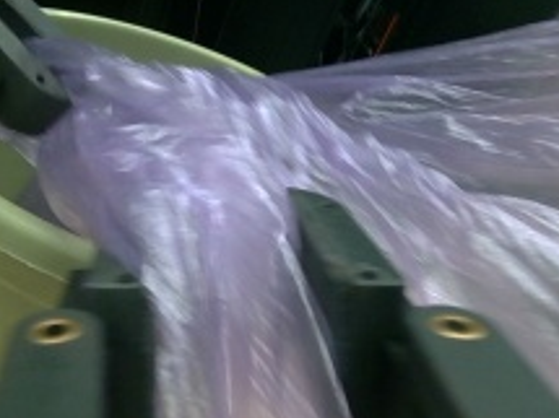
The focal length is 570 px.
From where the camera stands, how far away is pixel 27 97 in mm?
146

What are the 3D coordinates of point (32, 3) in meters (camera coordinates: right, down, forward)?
(-0.077, -0.064, 0.164)

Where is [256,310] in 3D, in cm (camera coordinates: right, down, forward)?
(-0.4, 1.5, 8.5)

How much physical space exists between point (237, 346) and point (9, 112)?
0.11 metres

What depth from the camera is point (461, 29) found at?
181.5 centimetres

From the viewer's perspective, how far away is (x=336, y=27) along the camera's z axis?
2030 millimetres

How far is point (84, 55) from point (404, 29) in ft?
6.55

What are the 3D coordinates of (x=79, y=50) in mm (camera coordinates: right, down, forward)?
(-58, -46, 157)

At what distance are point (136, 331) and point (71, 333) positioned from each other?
0.01m

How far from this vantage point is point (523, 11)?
5.438 feet

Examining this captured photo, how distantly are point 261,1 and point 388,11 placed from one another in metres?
0.67

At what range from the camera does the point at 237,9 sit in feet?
5.20

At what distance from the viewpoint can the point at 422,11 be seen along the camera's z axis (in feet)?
6.42

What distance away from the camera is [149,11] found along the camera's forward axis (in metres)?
1.51

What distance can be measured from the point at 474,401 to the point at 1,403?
0.05 m

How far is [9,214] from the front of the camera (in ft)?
0.41

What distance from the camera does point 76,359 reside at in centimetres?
6.0
